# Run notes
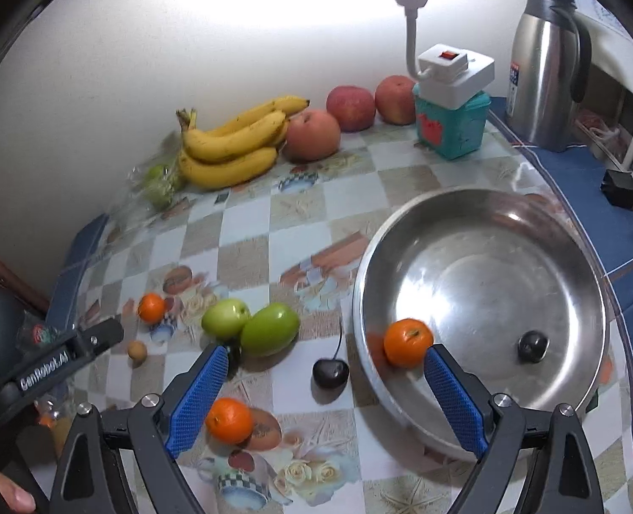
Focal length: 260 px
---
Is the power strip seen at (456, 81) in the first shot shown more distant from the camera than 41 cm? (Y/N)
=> N
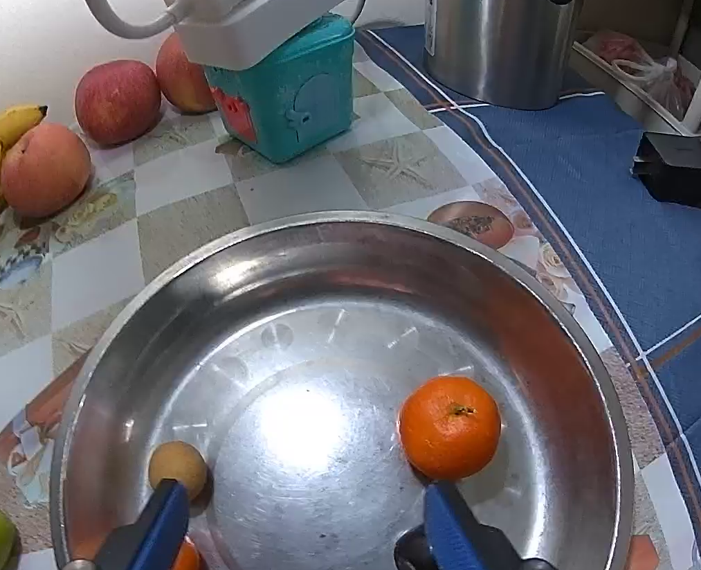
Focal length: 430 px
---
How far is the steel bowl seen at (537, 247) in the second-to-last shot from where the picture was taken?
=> That's 18.8 cm.
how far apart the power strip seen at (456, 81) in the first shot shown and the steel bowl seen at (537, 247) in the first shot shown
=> Straight line: 18.2 cm.
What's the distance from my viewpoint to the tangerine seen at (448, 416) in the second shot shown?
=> About 14.3 cm from the camera.
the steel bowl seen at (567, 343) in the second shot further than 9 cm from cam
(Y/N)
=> Y
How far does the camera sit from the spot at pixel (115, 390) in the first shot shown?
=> Somewhere near 23.3 cm.
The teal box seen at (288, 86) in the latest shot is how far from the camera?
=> I'd say 22.5 cm.
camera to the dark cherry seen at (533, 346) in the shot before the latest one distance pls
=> 13.8 cm from the camera.
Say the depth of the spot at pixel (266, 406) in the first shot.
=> The depth is 19.0 cm.
